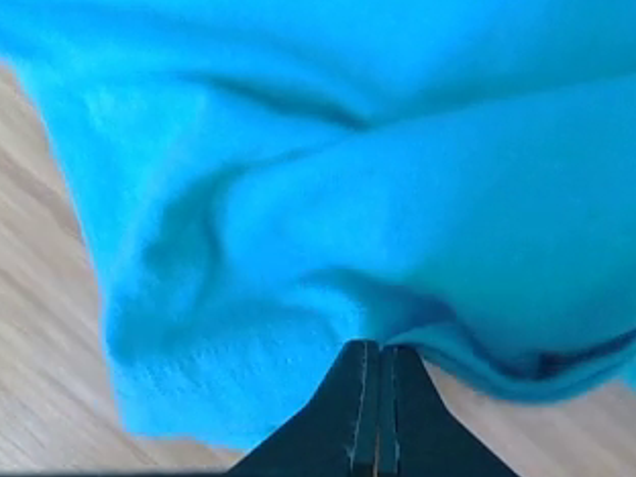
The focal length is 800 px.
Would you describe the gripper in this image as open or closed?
Closed, or very nearly so
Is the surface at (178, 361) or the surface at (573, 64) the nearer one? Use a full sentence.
For the surface at (178, 361) versus the surface at (573, 64), closer to the camera is the surface at (573, 64).
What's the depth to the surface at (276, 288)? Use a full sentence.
Seen from the camera, the surface at (276, 288) lies at a depth of 16.8cm.
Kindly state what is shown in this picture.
The picture shows a folded and creased bright blue cloth on a wood-grain surface, with the dark fingers of a gripper at the bottom edge.
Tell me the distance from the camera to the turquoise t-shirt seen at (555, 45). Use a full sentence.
The distance from the camera to the turquoise t-shirt seen at (555, 45) comes out to 14.3cm.
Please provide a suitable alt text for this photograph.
A bright blue piece of fabric lies rumpled on a light wooden surface beneath a dark gripper.
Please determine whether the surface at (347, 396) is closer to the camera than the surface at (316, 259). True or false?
true
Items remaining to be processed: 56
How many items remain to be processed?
56 items
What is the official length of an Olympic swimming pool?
50 metres
